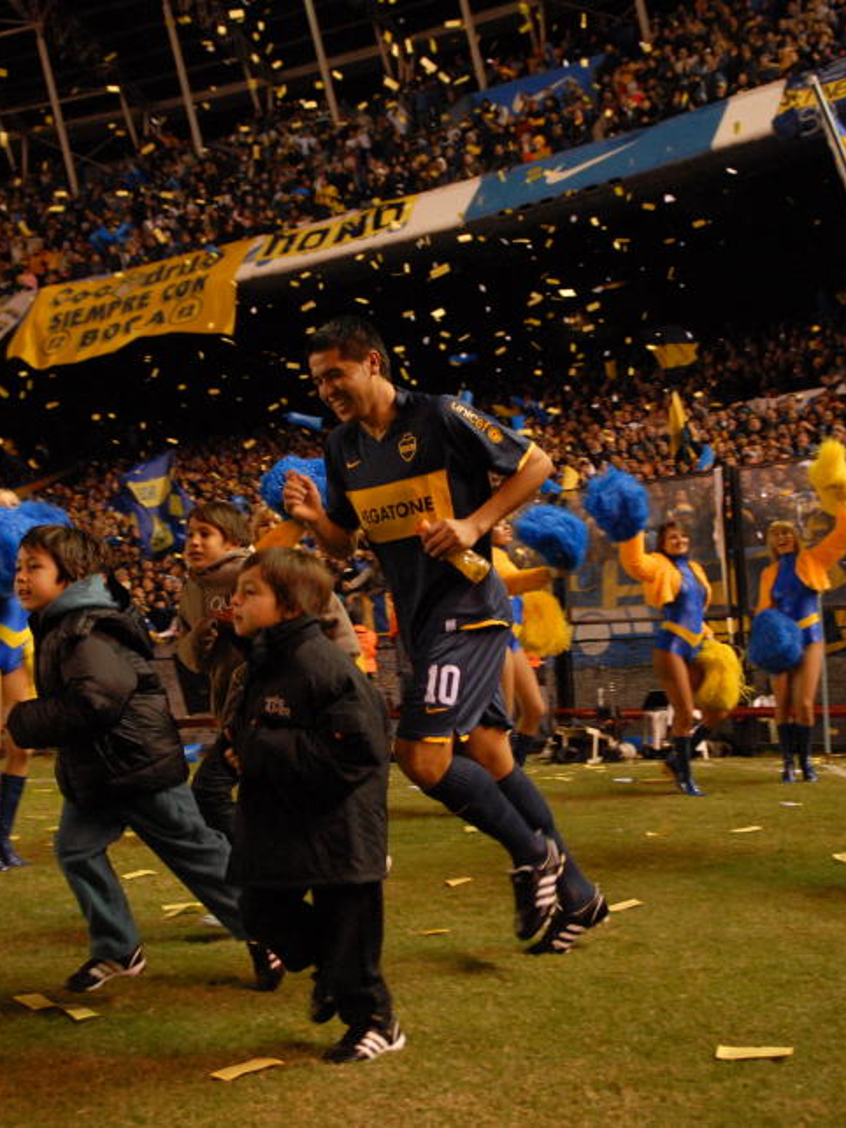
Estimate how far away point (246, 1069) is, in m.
3.045
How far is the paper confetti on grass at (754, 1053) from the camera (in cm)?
301.4
